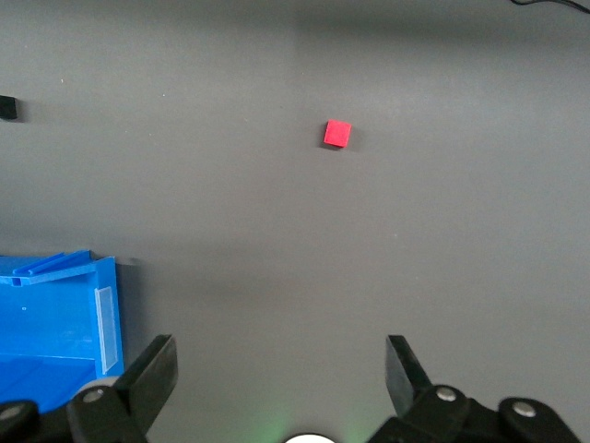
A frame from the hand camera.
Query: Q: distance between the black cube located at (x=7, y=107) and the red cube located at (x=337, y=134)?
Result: approx. 56.0 centimetres
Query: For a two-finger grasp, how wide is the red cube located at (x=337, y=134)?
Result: approx. 3.8 centimetres
